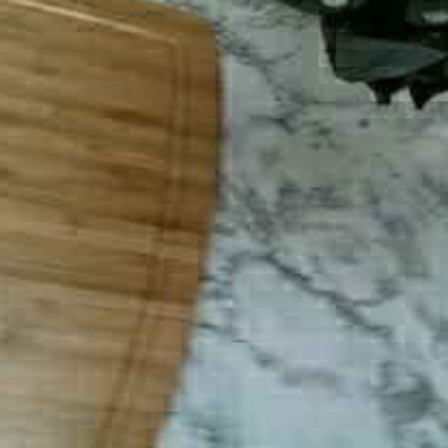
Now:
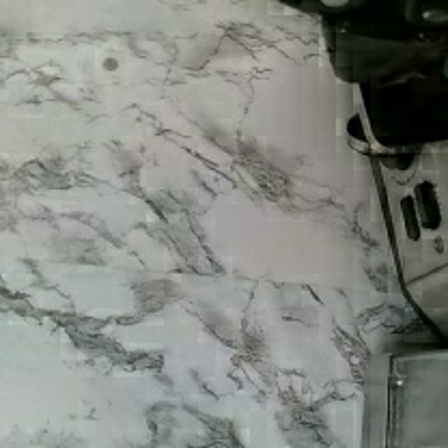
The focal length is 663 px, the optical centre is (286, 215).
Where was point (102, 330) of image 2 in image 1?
[355, 308]
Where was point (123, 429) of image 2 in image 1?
[366, 375]
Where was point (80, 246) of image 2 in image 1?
[343, 249]
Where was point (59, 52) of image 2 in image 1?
[331, 112]
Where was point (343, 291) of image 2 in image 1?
out of view
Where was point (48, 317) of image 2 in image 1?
[324, 295]
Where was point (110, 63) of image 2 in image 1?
[363, 123]
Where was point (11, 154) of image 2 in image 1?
[302, 181]
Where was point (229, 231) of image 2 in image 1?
[434, 251]
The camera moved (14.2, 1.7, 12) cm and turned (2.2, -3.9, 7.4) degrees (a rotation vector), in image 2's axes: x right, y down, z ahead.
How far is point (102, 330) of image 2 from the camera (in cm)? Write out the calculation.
Same point in image 1: (355, 308)
Lens distortion: small
Corrected for the turn = (355, 308) rotated by (-2.2, 3.9, -7.4) degrees = (415, 322)
Parallax in x = 415 - 102 = 313 px
Pixels from centre = 415 - 286 = 129 px
Depth = (focal length * move right - pixels from centre * move ahead) / parallax = (663 * 14.2 - 129 * 12) / 313 = (9414.6 - 1548) / 313 = 7866.6 / 313 = 25.1 cm
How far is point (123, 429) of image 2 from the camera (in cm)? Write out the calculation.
Same point in image 1: (366, 375)
Lens distortion: small
Corrected for the turn = (366, 375) rotated by (-2.2, 3.9, -7.4) degrees = (435, 389)
Parallax in x = 435 - 123 = 312 px
Pixels from centre = 435 - 286 = 149 px
Depth = (focal length * move right - pixels from centre * move ahead) / parallax = (663 * 14.2 - 149 * 12) / 312 = (9414.6 - 1788) / 312 = 7626.6 / 312 = 24.4 cm
